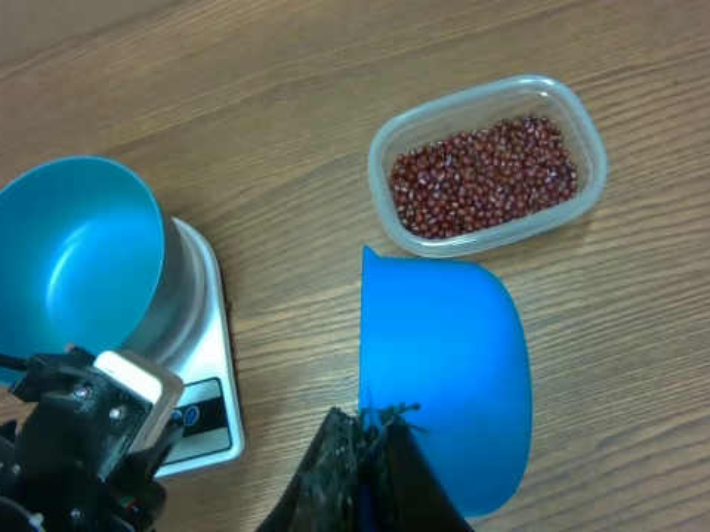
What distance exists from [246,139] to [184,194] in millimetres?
78

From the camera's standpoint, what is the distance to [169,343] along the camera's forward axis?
0.376 metres

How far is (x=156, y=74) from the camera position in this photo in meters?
0.511

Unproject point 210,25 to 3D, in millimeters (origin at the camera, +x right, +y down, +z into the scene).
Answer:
(-154, -258, 517)

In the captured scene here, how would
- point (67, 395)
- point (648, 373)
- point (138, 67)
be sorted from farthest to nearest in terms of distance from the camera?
point (138, 67) → point (648, 373) → point (67, 395)

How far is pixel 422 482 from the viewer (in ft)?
0.211

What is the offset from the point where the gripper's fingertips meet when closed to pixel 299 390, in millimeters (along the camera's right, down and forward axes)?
(-48, 65, 290)

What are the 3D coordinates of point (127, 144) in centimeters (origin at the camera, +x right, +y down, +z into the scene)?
(-22.8, -12.3, 49.1)

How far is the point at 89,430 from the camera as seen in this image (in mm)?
235

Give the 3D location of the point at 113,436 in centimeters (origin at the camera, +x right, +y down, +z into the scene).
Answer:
(-11.5, 8.2, 23.4)

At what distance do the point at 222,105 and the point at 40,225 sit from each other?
0.643 ft

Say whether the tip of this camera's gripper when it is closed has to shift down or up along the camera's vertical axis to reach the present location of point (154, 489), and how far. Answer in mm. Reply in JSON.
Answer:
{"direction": "down", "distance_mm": 86}

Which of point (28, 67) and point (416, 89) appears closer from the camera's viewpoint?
point (416, 89)

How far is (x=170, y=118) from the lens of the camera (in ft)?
1.606

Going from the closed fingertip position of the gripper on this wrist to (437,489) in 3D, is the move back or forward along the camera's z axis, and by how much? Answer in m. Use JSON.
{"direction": "back", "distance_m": 0.032}

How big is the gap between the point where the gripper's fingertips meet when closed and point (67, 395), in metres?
0.204

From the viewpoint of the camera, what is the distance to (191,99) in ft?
1.613

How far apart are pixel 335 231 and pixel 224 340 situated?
0.129 meters

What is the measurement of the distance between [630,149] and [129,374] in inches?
15.80

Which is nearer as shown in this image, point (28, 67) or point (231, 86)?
point (231, 86)

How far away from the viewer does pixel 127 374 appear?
23.8 centimetres

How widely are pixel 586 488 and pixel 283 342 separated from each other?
249mm

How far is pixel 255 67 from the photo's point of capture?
48.9 cm

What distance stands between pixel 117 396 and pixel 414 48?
1.291ft

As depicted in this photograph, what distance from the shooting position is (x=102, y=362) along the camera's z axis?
24.0 centimetres

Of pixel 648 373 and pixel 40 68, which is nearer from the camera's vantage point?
pixel 648 373

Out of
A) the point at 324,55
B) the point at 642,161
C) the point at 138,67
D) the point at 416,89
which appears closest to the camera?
the point at 642,161
